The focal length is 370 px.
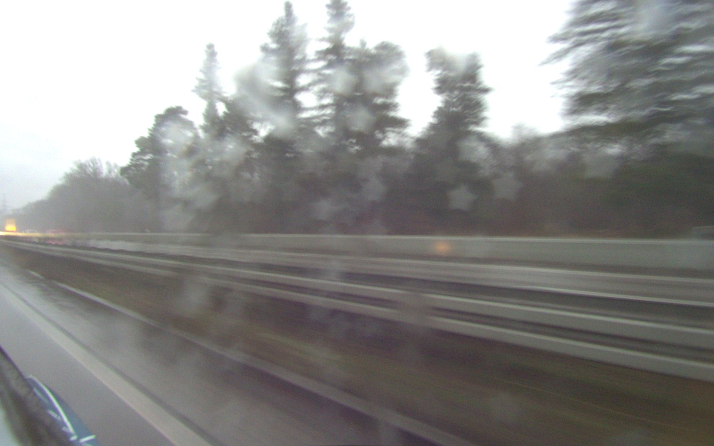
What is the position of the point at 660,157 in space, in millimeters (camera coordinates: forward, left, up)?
(23900, -19918, 4030)

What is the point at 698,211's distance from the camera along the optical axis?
70.1 feet

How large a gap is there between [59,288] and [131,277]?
1618mm

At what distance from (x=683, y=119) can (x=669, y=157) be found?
220cm

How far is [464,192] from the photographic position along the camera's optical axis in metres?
33.0

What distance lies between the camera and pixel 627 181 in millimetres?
23675

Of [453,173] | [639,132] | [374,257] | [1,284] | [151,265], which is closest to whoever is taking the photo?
[374,257]

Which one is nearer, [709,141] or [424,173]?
[709,141]

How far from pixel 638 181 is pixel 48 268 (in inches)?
1208

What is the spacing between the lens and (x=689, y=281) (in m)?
2.57

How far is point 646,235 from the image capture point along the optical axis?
260 cm

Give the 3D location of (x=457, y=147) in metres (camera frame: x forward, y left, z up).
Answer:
(32.02, -9.19, 6.24)

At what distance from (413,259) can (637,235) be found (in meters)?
1.85

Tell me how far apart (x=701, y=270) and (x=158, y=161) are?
69.2 m

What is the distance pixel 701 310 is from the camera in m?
2.76

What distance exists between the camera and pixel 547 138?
90.3 feet

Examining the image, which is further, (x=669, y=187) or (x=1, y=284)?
(x=669, y=187)

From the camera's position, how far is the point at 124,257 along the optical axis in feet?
28.7

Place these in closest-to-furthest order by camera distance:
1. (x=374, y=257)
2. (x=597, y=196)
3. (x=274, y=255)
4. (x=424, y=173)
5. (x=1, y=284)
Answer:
(x=374, y=257) → (x=274, y=255) → (x=1, y=284) → (x=597, y=196) → (x=424, y=173)

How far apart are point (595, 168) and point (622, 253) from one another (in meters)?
28.4

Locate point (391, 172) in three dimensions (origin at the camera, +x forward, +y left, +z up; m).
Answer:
(31.90, -3.46, 4.14)

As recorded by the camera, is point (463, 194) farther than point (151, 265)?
Yes

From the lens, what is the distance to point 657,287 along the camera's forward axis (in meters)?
2.86
